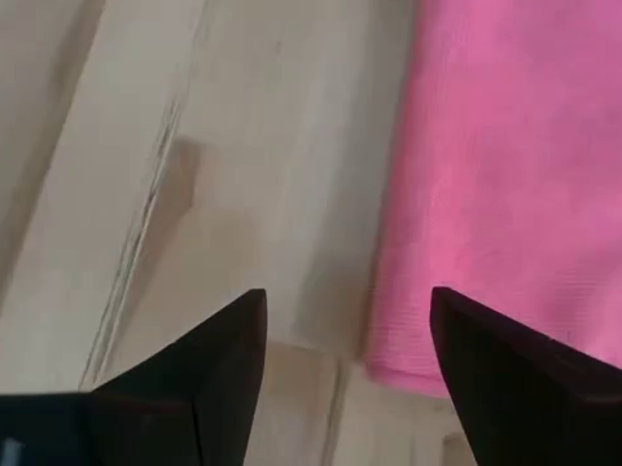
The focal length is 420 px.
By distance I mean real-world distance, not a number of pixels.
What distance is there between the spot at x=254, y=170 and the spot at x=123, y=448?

around 0.121m

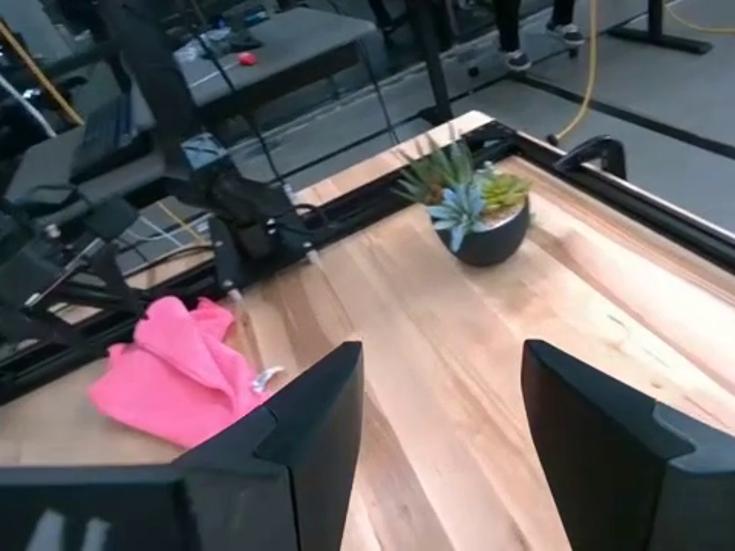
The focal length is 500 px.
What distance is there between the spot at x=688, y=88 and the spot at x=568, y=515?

around 2.924m

